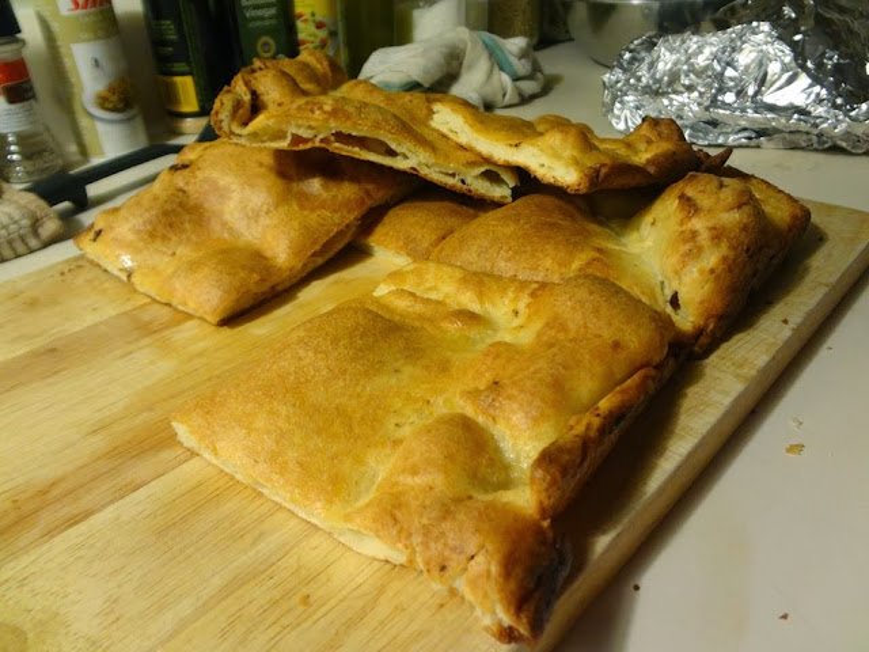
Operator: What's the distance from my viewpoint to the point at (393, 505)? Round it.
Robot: Approx. 18 inches.
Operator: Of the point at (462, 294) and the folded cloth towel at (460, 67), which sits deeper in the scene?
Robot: The folded cloth towel at (460, 67).
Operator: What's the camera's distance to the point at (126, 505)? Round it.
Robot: Approx. 19 inches.
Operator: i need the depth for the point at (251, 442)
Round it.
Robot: Approx. 19 inches.
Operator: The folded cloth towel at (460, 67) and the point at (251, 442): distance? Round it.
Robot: Approx. 21 inches.
